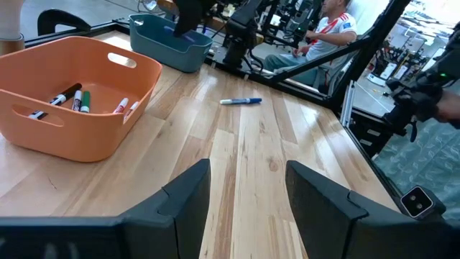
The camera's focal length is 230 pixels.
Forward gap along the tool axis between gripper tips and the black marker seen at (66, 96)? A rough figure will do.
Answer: 24 centimetres.
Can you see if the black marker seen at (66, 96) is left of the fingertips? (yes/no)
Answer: Yes.
